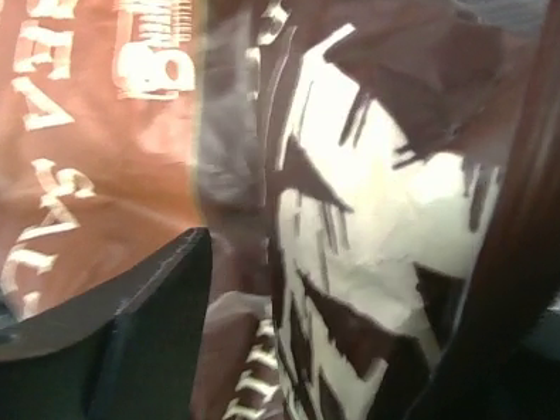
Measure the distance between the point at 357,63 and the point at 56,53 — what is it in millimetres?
117

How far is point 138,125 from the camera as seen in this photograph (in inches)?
6.18

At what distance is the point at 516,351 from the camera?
0.236 feet

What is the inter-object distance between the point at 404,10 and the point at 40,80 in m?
0.126

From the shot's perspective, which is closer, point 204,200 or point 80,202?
point 204,200

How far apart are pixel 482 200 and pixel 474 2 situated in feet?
0.273

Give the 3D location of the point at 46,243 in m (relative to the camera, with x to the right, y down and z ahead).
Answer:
(-0.074, 0.010, 0.183)

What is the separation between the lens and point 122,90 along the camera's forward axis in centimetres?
15.8

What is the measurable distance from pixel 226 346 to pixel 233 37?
0.084 meters

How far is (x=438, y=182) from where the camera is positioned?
0.074 meters

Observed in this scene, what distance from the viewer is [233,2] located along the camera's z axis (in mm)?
137

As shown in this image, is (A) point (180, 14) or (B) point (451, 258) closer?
(B) point (451, 258)

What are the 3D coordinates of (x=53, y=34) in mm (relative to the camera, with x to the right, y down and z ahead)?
(-70, -54, 172)

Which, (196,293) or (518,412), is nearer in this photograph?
(518,412)

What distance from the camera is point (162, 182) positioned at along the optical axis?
0.518ft

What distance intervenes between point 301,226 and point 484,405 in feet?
0.139

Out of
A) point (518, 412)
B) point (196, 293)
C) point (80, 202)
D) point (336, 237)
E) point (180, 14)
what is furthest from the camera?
point (80, 202)

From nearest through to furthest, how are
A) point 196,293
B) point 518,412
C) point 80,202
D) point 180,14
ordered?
point 518,412 → point 196,293 → point 180,14 → point 80,202

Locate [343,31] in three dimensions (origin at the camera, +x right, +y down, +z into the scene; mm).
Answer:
(12, -32, 99)

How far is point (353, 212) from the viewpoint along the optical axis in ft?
0.289

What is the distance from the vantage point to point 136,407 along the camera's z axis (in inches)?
3.35

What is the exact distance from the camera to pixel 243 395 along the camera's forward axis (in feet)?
0.520

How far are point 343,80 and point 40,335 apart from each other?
0.060 meters
